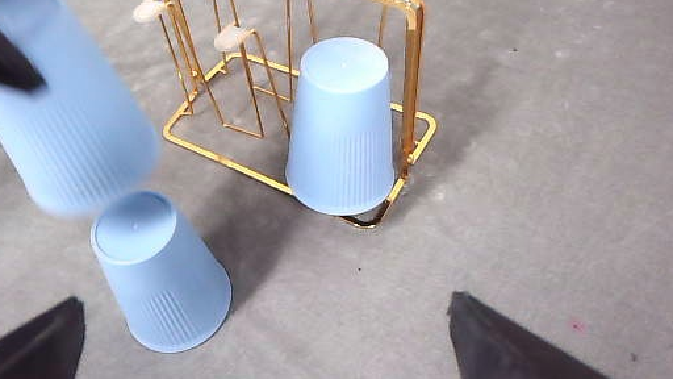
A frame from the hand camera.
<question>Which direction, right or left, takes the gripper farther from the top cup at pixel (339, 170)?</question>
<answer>Left</answer>
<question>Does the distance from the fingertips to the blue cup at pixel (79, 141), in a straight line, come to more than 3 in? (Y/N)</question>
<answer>Y</answer>
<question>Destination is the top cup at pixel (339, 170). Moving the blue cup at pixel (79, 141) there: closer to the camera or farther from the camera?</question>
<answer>Farther</answer>
